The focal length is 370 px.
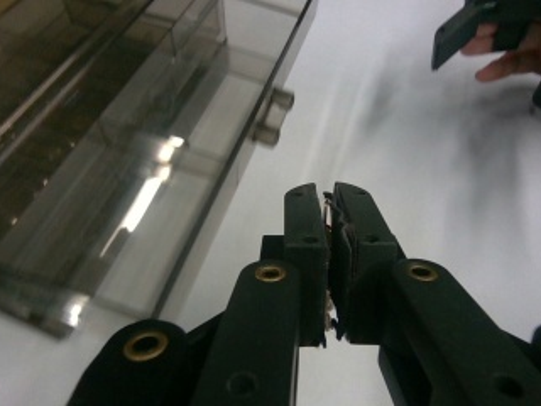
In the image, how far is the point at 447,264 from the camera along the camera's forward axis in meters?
0.231

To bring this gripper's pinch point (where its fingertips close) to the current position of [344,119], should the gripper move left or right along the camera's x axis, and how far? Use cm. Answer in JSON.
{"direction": "right", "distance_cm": 4.4}

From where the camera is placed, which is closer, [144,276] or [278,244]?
[278,244]

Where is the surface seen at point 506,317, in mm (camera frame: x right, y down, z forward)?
(143, 69, 214)

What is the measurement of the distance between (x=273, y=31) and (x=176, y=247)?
0.236 metres

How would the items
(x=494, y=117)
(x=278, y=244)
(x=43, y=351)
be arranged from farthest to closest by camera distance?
(x=494, y=117) → (x=43, y=351) → (x=278, y=244)

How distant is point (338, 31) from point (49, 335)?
0.342m

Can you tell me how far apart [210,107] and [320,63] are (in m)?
0.112

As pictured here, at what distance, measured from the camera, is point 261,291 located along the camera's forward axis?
0.223 feet

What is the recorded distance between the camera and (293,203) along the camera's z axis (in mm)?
98

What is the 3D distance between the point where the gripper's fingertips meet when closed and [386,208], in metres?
0.154

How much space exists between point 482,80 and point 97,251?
0.993 feet

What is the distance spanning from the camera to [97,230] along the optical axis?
0.230m

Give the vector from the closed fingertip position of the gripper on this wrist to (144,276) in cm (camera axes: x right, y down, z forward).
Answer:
(-9.0, 3.7, 10.9)

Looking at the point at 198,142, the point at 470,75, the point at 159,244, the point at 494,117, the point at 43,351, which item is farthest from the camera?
the point at 470,75

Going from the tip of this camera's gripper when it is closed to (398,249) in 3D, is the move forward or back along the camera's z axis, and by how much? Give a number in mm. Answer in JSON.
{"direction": "back", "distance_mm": 34}

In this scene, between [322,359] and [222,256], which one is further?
[222,256]

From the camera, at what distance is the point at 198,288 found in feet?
0.715

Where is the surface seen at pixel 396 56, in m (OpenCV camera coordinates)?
(0.120, -0.139, 0.341)

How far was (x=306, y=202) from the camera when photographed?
99 millimetres

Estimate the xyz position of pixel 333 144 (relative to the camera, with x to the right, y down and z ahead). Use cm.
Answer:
(4.9, -4.5, 28.0)

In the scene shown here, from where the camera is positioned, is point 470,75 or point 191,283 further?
point 470,75

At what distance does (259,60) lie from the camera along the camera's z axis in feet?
1.079

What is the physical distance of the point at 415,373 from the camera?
64 millimetres

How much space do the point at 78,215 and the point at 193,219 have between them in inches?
2.77

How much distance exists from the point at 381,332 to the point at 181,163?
21.4 cm

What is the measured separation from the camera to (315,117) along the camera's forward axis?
0.295 meters
